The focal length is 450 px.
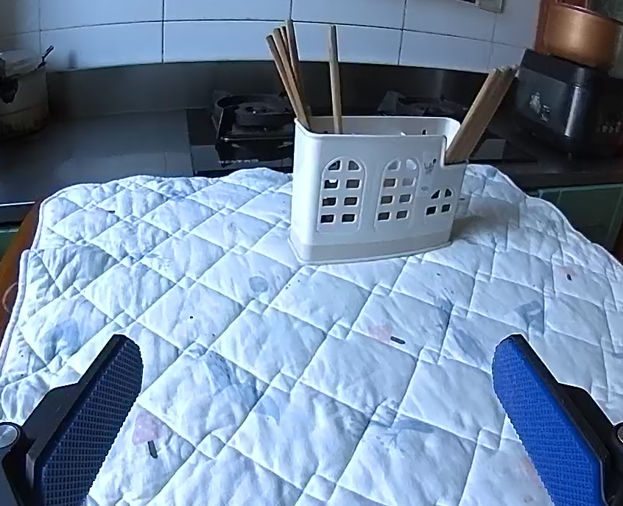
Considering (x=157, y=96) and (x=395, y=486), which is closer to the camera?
(x=395, y=486)

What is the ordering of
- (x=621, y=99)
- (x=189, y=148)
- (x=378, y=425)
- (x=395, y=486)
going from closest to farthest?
(x=395, y=486) < (x=378, y=425) < (x=189, y=148) < (x=621, y=99)

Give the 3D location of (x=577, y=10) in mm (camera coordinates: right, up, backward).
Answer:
(665, 586, -867)

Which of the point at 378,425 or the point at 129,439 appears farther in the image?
the point at 378,425

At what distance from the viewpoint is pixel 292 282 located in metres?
0.45

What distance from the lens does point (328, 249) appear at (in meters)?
0.48

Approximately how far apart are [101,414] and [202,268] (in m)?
0.38

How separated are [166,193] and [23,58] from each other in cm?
55.8

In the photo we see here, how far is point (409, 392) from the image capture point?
339 millimetres

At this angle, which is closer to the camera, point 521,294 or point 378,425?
point 378,425

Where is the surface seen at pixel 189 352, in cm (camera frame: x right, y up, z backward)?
(-10.0, -8.3, -36.1)

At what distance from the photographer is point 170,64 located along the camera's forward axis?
40.38 inches

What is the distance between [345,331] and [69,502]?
33.9cm

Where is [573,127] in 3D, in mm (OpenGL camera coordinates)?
(649, 299, -959)

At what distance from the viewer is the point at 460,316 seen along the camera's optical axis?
425 millimetres

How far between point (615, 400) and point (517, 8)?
1.34 metres

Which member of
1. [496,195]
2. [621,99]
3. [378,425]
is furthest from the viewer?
[621,99]

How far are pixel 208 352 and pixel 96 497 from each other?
0.16m

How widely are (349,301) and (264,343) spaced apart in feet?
0.32

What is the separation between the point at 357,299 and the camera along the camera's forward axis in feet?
1.43

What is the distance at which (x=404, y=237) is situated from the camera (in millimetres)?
503

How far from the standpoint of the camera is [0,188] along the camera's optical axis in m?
0.64

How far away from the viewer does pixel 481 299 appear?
44.7cm
